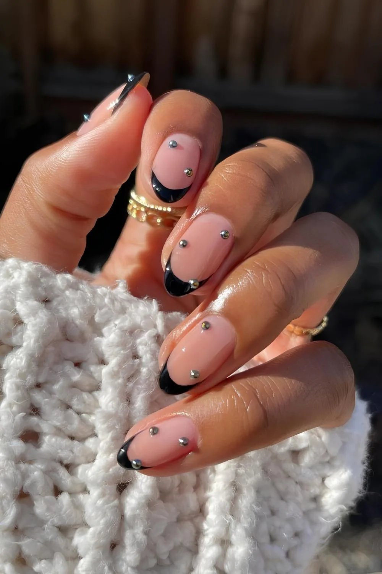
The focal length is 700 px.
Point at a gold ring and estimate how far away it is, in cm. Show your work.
Position in the image: (153, 212)
Edges: (128, 204), (178, 220)
Size in the image = sqrt((178 - 128)^2 + (220 - 204)^2) = 52 px
Actual size: about 1.1 cm
Depth = focal length * actual size / size in the image = 700 * 1.1 / 52 = 14.8 cm
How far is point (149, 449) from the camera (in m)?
0.111
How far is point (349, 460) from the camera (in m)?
0.135
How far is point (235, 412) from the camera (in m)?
0.114
